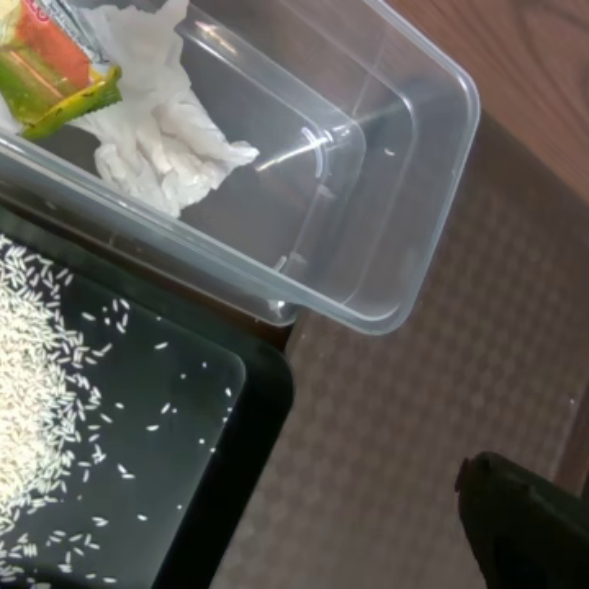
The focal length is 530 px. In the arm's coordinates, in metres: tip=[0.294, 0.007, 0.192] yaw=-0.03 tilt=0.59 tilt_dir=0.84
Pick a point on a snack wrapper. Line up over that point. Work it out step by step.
Snack wrapper: pixel (23, 40)
Going straight down, the gripper lands at: (61, 352)
Error right in the picture ≈ -0.024 m
Error up in the picture ≈ 0.137 m
Picture right, in the arm's axes = (cos(yaw), sin(yaw)) = (cos(-0.03), sin(-0.03)) = (1.000, -0.030)
Picture up, in the arm's axes = (-sin(yaw), cos(yaw)) = (0.030, 1.000)
Move = error right × picture right + error up × picture up = -0.024 × (1.000, -0.030) + 0.137 × (0.030, 1.000) = (-0.020, 0.138) m
Target = tip + move = (0.294, 0.007) + (-0.020, 0.138) = (0.274, 0.145) m
Length of the move = √((-0.020)² + 0.138²) = 0.139 m
Lined up already (within 0.02 m)? 0.139 ≥ 0.02, so no
